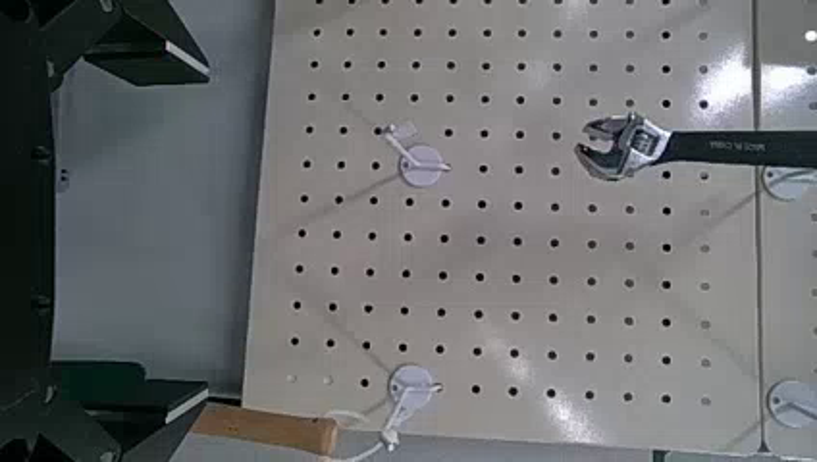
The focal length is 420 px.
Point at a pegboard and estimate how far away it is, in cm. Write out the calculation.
Position in the image: (557, 283)
Edge pixels: (257, 226), (754, 226)
Span in pixels = 754 − 257 = 497 px
Actual span ≈ 39.5 cm
Depth = focal length × actual span ÷ span in pixels = 420 × 39.5 ÷ 497 = 33.4 cm
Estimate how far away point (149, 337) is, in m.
0.377
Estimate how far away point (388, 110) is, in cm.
34.7
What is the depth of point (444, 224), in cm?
33.6
